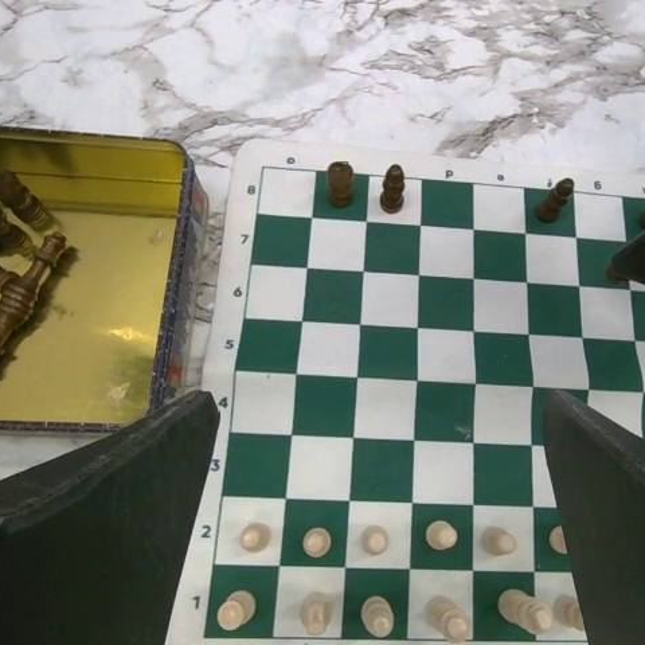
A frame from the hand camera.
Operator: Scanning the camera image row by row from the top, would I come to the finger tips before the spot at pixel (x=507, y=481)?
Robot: yes
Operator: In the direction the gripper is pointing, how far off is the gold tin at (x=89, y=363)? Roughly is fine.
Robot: 13 cm
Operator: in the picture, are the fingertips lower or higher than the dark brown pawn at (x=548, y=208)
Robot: lower
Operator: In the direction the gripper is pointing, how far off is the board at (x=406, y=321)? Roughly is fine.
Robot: 17 cm
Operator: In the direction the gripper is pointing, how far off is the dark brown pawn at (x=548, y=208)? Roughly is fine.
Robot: 24 cm
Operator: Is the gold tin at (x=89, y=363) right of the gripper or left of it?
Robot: left
